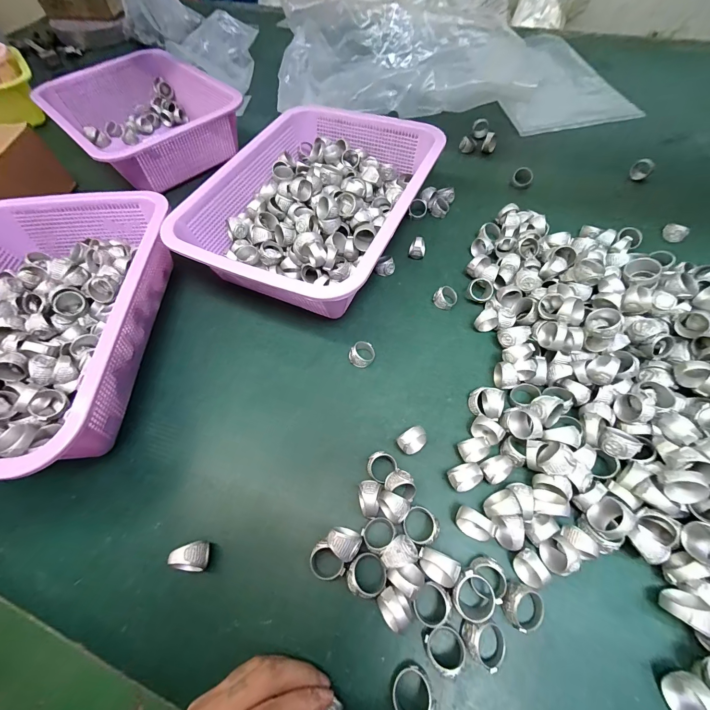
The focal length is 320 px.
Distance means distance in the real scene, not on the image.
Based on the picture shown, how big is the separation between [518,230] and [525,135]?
258 millimetres

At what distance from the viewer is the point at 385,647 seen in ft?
0.715

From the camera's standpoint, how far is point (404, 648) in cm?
21.7

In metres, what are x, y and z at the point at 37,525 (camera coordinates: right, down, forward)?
(-0.257, 0.138, 0.260)

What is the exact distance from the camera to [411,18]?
62.6 cm

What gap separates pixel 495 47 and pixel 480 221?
0.463 meters

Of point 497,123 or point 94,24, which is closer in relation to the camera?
point 497,123

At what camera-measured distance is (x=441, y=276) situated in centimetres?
38.3

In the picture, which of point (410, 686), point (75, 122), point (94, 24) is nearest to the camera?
point (410, 686)

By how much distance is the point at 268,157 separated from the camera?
0.416 metres

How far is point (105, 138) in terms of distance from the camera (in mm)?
553

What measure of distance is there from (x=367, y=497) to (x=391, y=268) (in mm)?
254

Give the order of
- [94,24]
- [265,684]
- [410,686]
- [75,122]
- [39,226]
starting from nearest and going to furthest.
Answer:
1. [265,684]
2. [410,686]
3. [39,226]
4. [75,122]
5. [94,24]

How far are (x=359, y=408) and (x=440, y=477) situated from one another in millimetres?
93

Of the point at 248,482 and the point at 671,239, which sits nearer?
the point at 248,482

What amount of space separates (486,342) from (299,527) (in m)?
0.248

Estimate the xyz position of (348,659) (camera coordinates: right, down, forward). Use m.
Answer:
(-0.004, 0.203, 0.215)

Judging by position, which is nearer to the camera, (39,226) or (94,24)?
(39,226)

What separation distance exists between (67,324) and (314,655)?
36.4 cm

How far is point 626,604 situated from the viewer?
0.732 feet

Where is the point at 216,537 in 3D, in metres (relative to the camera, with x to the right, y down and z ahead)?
(-0.110, 0.144, 0.255)

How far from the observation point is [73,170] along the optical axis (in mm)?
544

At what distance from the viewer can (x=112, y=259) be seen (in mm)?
347
